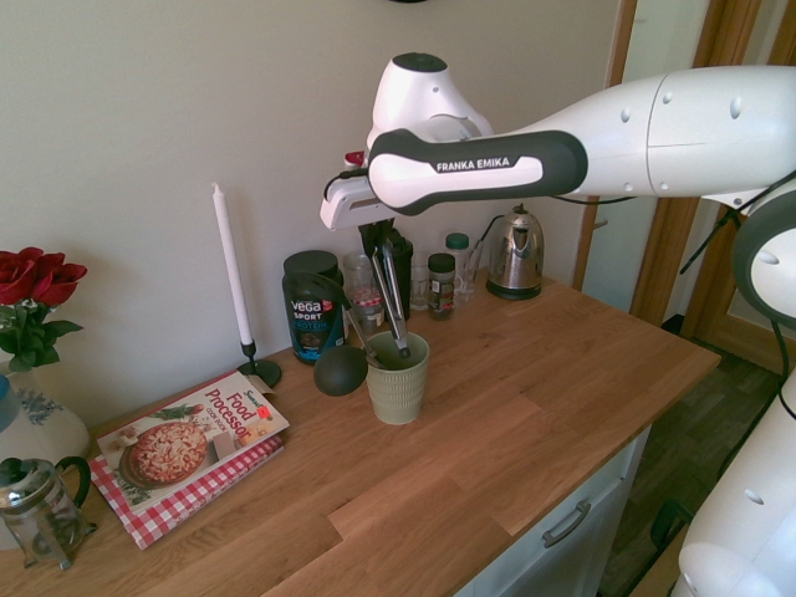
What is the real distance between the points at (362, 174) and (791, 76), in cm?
48.4
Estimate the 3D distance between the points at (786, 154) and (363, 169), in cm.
48.7
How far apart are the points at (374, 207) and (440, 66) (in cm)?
22.7
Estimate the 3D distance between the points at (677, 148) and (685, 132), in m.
0.013
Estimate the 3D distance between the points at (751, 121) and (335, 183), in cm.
48.3
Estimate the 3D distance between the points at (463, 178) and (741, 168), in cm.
24.0
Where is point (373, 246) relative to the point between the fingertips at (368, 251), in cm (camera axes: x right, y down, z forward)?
1.0, -0.7, -2.0
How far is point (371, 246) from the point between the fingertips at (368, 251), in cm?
2.9
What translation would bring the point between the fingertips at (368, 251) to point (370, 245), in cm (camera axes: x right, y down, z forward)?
0.4, -0.8, -3.2
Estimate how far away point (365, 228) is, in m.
0.817
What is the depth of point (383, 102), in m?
0.625
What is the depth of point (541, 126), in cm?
46.8
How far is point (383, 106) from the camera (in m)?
0.627
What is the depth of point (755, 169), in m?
0.385
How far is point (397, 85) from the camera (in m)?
0.600
